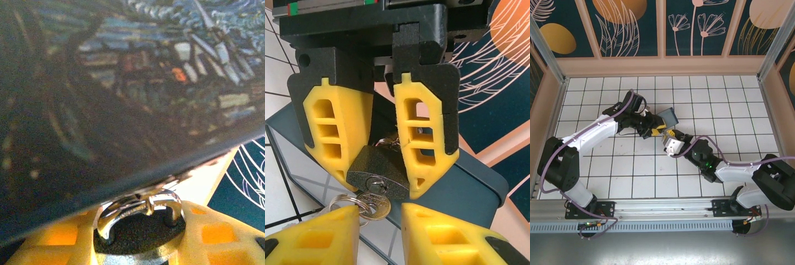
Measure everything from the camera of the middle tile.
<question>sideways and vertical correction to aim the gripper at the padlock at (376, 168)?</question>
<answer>0.001 m to the left, 0.009 m up</answer>
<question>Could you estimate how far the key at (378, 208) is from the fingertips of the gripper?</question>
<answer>0.018 m</answer>
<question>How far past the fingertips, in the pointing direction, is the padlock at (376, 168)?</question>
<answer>0.021 m</answer>
